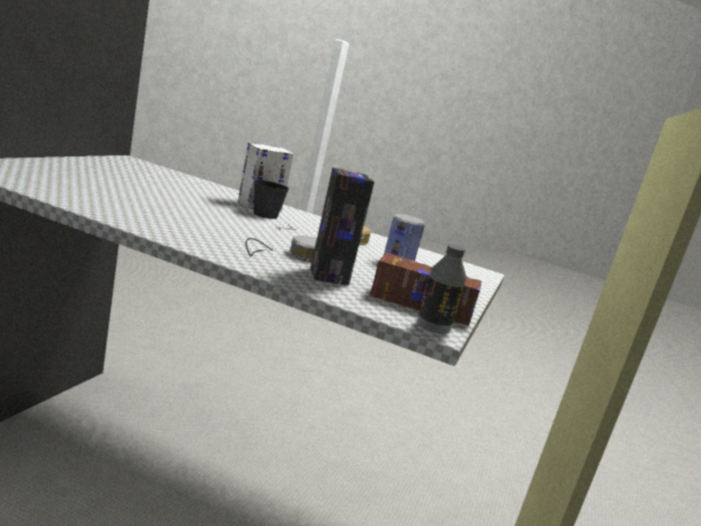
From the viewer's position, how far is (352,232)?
1.121m

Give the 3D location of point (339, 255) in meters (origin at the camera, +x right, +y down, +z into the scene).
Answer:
(-0.021, -0.013, 1.131)

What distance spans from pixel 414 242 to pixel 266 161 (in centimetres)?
46.0

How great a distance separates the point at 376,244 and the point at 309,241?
0.301m

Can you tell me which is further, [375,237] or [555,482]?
[375,237]

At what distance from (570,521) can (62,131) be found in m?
1.493

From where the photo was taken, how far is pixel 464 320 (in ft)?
3.579

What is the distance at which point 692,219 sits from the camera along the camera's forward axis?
80.8 centimetres

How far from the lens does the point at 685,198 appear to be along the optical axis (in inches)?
32.89

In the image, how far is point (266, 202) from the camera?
1496mm

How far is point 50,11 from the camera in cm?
147.4

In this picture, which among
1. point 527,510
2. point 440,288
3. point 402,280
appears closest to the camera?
point 440,288

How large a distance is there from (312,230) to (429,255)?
0.303 meters

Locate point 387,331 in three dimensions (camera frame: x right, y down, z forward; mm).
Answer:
(61, 113, 1007)

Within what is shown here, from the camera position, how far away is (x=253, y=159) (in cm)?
154.4

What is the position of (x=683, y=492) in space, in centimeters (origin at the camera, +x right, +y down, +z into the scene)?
(122.5, 84.7, 218.2)

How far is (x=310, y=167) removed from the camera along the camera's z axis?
290.3cm

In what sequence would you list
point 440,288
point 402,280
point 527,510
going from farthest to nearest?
point 527,510 > point 402,280 > point 440,288

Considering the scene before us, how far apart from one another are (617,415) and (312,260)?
604 millimetres

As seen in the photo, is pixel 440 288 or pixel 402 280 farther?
pixel 402 280

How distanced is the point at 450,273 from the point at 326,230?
252mm

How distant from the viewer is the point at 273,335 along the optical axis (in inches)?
105.97

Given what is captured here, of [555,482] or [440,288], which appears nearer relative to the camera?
[440,288]
